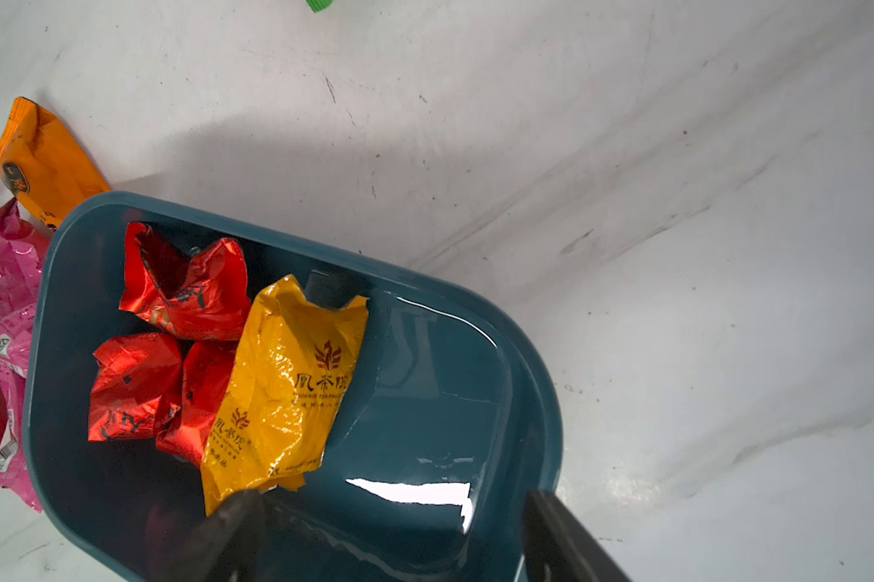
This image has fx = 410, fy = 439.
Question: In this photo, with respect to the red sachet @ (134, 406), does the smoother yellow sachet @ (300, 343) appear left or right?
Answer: right

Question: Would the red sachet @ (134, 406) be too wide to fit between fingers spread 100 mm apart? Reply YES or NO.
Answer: NO

